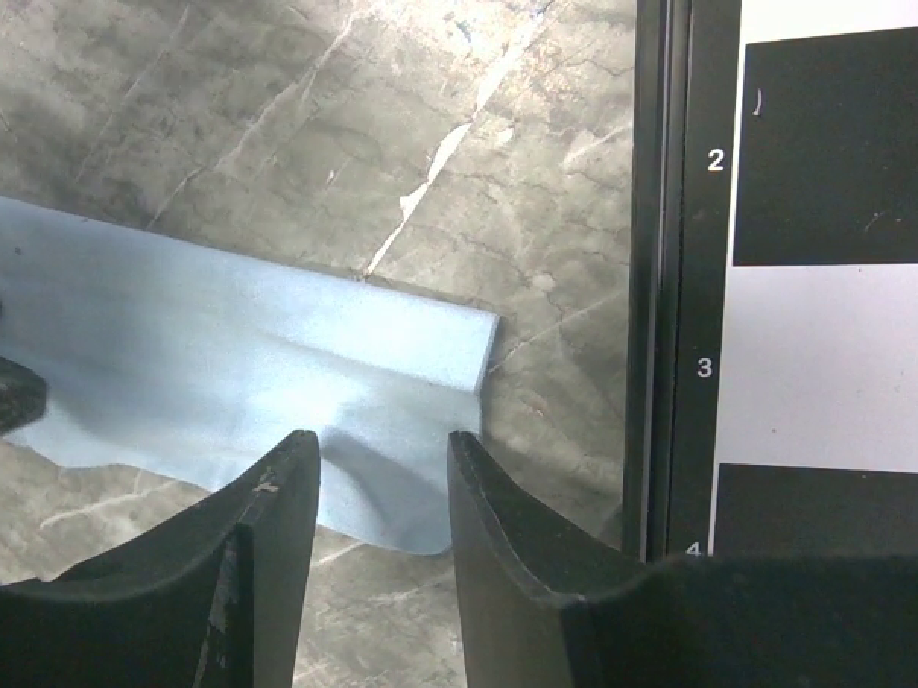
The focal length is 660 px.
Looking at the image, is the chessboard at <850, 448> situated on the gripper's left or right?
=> right
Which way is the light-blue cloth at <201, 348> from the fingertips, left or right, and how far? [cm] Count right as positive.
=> -4.5
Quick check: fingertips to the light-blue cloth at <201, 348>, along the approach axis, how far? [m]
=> 0.027
